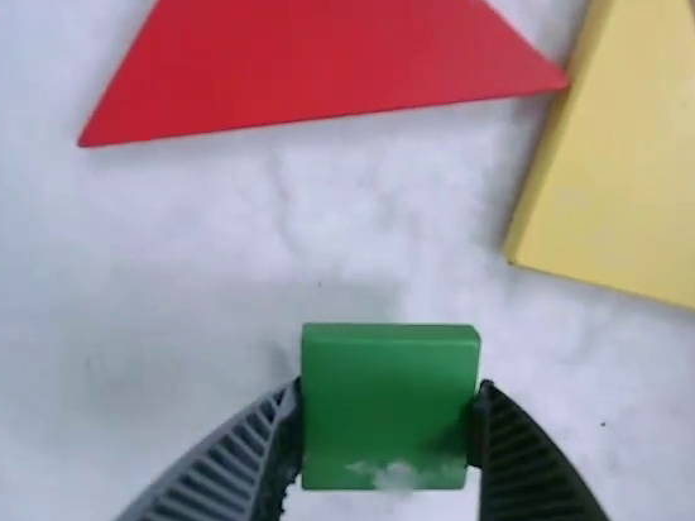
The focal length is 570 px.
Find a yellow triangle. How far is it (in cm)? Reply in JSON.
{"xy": [656, 165], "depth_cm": 11.1}
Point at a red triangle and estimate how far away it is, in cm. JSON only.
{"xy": [316, 63], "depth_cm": 10.5}
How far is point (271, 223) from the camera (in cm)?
12.5
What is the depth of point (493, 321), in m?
0.134
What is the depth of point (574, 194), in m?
0.114
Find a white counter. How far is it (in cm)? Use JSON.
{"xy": [139, 316], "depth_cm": 13.4}
